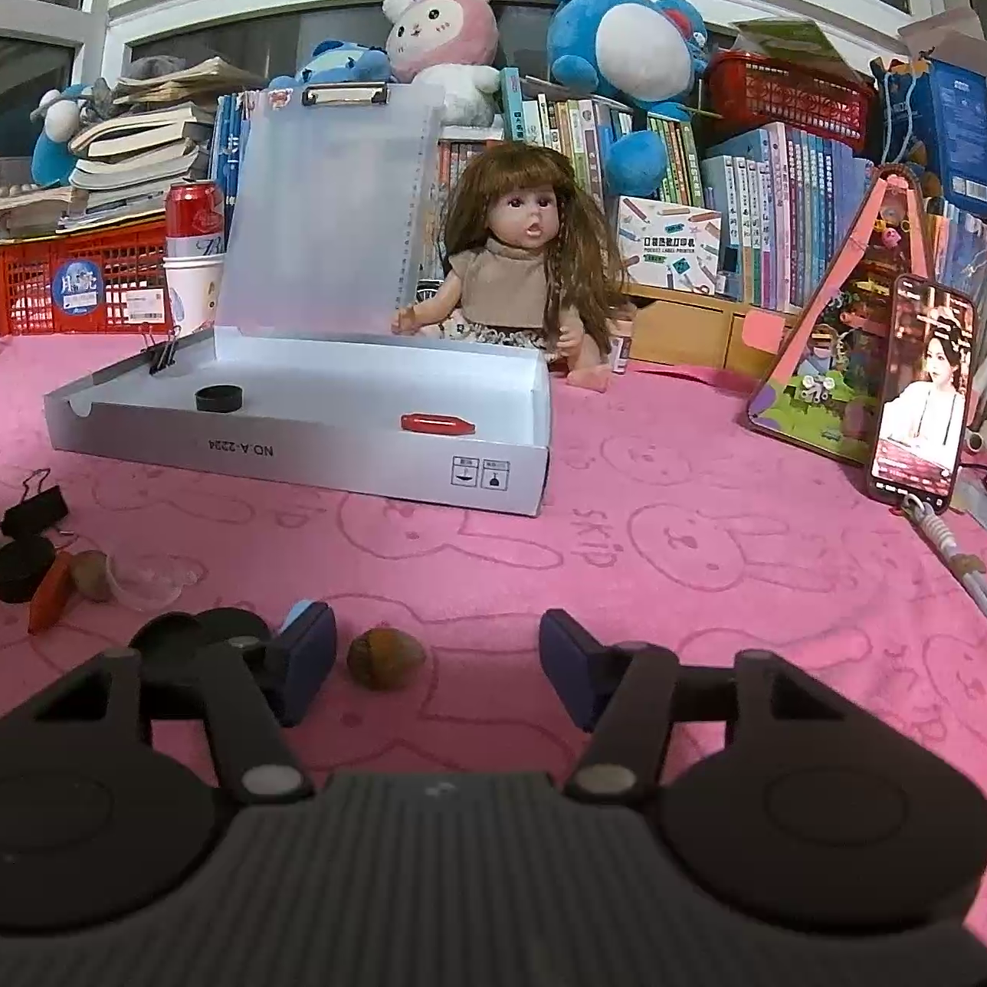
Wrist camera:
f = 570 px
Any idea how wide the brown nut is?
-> 21 mm
